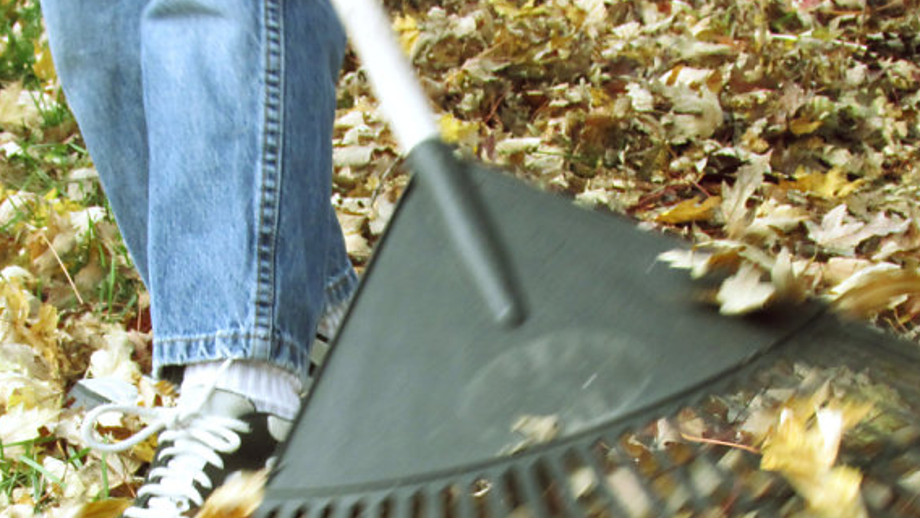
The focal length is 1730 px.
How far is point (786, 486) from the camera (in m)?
1.255
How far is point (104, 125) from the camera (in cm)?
184.1
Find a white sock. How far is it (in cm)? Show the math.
Pixel: (247, 382)
Edge pixels: (185, 369), (298, 395)
Size in the image = √((298 − 185)² + (395 − 369)²) = 116 px
True size ≈ 11.3 cm
Depth = focal length × true size ÷ size in the image = 1730 × 11.3 ÷ 116 = 168.5 cm
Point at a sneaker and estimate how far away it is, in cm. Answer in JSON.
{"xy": [187, 473], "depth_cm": 165.0}
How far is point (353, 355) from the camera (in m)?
1.351
